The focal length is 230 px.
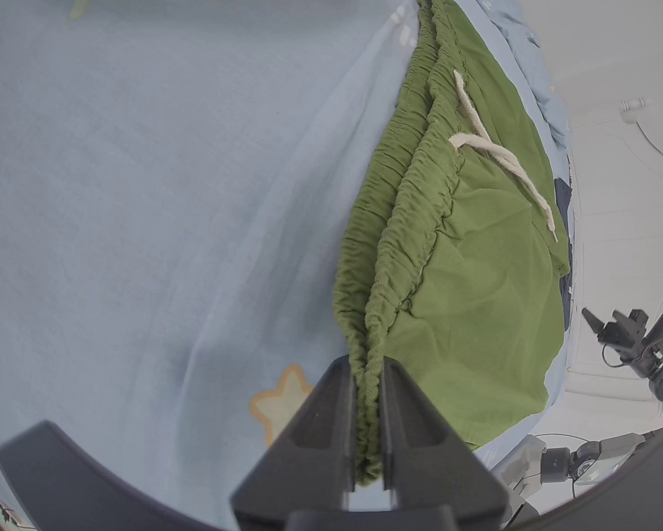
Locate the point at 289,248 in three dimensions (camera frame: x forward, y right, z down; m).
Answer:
(0.088, -0.016, -0.006)

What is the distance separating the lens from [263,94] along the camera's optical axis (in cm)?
7.8

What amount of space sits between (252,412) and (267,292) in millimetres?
47

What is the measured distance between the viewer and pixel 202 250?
73 mm

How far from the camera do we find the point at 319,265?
94 mm

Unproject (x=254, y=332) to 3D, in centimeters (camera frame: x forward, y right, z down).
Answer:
(8.2, -2.8, 2.4)

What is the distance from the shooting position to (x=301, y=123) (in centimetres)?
8.7

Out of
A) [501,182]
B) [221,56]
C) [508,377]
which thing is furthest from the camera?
[508,377]

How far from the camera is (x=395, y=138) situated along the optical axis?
4.24 inches

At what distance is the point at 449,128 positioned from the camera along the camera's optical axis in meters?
0.107

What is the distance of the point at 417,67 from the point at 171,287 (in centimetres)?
18.2

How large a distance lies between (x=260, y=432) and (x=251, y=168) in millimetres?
100

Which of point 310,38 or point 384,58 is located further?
point 384,58

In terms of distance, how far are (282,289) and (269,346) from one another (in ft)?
0.070

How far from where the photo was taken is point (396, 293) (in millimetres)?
92

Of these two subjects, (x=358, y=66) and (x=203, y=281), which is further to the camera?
(x=358, y=66)

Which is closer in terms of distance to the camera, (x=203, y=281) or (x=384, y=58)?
(x=203, y=281)

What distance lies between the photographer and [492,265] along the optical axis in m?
0.119

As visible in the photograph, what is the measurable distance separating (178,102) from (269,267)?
6.9 centimetres

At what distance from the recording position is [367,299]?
9.4 cm

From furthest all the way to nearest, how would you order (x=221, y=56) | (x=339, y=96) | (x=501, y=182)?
(x=501, y=182) → (x=339, y=96) → (x=221, y=56)

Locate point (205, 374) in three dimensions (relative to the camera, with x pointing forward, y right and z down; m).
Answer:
(0.073, -0.043, 0.037)

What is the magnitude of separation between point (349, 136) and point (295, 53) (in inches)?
1.92
